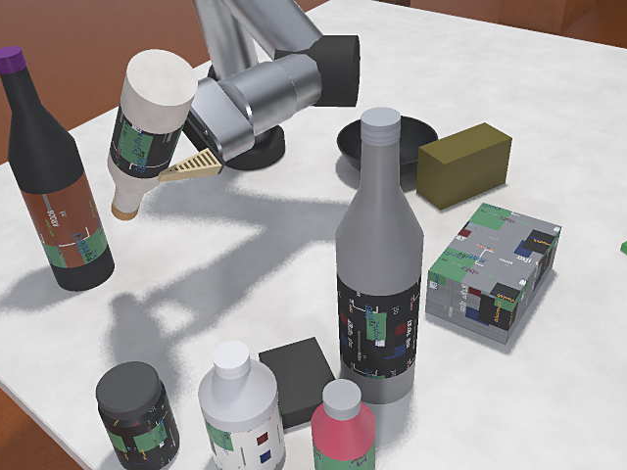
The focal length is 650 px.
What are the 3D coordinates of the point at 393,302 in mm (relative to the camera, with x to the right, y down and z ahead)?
(69, 58, 564)

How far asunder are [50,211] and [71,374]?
0.186 metres

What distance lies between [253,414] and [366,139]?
0.238 meters

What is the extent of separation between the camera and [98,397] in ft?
1.807

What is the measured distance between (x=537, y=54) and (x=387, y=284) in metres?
0.896

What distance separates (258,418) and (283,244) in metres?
0.356

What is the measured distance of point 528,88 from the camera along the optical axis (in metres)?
1.161

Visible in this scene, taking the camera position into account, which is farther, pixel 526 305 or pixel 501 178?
pixel 501 178

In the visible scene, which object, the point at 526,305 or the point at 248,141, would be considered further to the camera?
the point at 526,305

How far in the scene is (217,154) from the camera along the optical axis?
657 millimetres

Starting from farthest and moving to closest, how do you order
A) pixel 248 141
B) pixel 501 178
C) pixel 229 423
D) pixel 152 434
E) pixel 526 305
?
pixel 501 178, pixel 526 305, pixel 248 141, pixel 152 434, pixel 229 423

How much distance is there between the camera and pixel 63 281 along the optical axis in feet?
2.616

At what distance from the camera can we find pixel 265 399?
533 millimetres

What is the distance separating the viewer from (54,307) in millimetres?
782

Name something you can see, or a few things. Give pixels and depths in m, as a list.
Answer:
- bottle (242, 411): 0.523 m
- block (462, 164): 0.869 m
- box (492, 271): 0.701 m

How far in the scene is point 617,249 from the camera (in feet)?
2.677

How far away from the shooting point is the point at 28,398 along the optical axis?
67.5 centimetres

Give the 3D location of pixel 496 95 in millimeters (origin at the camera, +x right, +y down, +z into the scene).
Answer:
(317, -243, 1148)
